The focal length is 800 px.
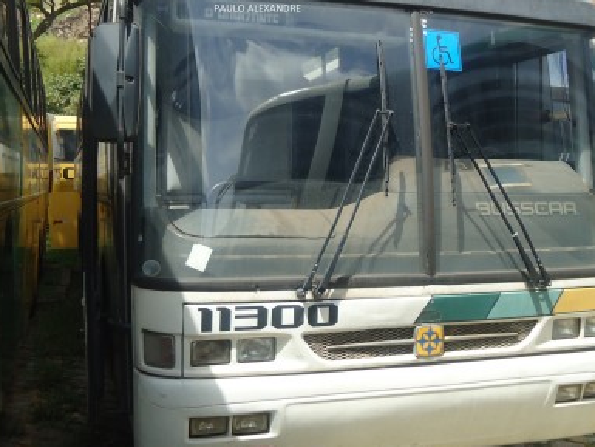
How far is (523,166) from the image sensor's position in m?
4.13

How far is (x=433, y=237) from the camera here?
12.6 ft

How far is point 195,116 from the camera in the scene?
3.59 m

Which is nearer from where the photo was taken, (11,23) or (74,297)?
(11,23)

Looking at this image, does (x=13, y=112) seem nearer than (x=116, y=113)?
No

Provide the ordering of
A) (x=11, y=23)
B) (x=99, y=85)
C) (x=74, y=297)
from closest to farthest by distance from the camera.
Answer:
1. (x=99, y=85)
2. (x=11, y=23)
3. (x=74, y=297)

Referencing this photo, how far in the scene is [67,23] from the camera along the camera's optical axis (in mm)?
59208

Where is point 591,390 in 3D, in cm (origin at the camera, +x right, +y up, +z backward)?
(154, -87, -419)

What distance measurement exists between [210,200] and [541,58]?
200cm

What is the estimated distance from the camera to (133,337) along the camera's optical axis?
367 cm

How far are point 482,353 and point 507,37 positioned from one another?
1.64 m

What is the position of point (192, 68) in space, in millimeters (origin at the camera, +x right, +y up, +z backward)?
(-473, 697, -3585)

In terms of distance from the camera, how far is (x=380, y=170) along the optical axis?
3.78 meters

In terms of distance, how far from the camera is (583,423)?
4235 mm

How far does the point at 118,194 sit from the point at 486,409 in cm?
217

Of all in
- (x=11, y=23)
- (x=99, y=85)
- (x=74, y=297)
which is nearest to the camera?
(x=99, y=85)

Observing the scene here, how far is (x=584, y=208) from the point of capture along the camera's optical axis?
4.22 metres

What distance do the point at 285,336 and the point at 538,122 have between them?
1.81m

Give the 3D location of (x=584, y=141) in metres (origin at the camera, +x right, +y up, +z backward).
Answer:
(1.57, 0.45, -4.32)

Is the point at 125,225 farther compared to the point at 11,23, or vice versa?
the point at 11,23

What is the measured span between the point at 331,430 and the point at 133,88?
5.84 ft

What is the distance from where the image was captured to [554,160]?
4.25 metres

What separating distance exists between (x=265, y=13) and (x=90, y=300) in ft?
6.47
